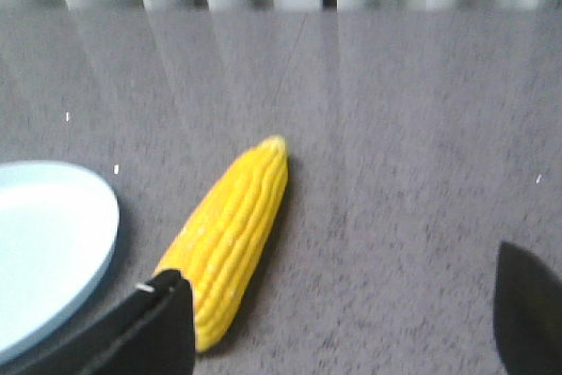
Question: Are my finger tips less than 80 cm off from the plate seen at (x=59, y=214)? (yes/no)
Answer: yes

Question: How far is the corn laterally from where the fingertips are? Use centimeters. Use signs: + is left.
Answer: 7.3

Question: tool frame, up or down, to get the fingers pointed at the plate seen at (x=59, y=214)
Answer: down

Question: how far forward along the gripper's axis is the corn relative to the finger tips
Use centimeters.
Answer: 16.2

